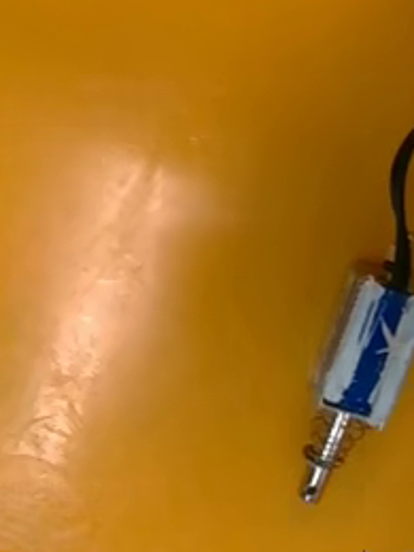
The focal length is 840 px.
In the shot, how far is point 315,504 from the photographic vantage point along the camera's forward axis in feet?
0.624

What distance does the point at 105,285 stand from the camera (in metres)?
0.188

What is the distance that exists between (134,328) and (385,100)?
0.074 metres

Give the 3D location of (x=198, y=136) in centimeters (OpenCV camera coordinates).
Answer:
(-0.2, -3.0, 17.8)

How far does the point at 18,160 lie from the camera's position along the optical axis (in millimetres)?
184

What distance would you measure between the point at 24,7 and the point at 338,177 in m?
0.077

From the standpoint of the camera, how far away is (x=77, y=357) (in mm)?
192

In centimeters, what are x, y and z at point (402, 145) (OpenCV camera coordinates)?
(4.1, -2.7, 17.4)

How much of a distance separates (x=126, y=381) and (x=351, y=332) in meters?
0.053

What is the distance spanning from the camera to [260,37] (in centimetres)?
17.2

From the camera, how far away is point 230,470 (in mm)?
194

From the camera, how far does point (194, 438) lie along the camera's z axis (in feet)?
0.634

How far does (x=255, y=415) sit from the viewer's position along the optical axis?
191 millimetres

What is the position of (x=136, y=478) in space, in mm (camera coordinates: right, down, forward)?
(-16, 46, 197)

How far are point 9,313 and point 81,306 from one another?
0.017 metres

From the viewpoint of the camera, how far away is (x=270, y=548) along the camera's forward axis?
19.7 cm

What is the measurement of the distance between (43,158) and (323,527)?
10.4 centimetres
